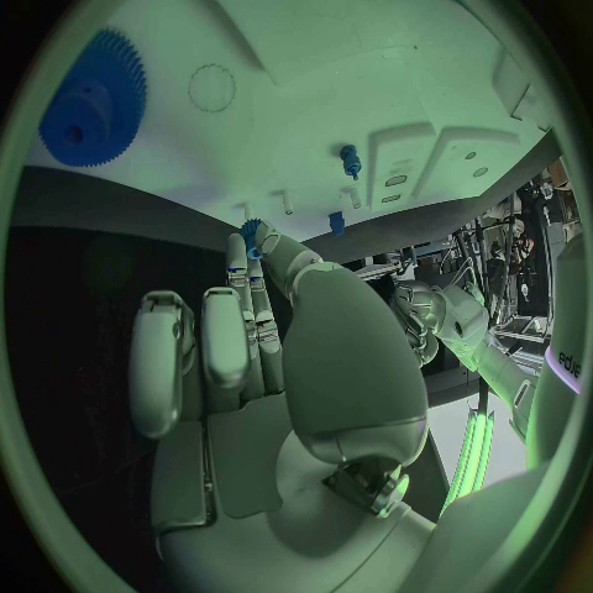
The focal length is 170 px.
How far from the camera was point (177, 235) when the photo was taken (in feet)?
0.583

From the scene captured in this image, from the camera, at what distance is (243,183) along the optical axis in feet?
0.410

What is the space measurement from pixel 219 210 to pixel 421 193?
244mm

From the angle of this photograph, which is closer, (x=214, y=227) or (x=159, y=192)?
(x=159, y=192)

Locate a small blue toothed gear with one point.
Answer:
(253, 234)

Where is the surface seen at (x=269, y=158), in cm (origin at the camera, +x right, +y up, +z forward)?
(-1.6, 8.1, 10.6)

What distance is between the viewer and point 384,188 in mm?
150

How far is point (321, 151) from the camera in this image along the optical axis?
107 mm

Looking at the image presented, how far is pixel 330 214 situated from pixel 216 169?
6.16 inches

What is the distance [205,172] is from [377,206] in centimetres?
19.9

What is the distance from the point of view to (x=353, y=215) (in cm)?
22.8

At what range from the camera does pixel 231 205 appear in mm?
150

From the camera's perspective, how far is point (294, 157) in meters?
0.110

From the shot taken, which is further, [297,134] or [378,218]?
[378,218]

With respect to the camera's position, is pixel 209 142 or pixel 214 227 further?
pixel 214 227

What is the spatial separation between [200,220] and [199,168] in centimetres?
8.4

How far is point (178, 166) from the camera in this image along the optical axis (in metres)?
0.085

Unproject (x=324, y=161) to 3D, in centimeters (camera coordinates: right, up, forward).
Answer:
(2.6, 8.8, 11.8)
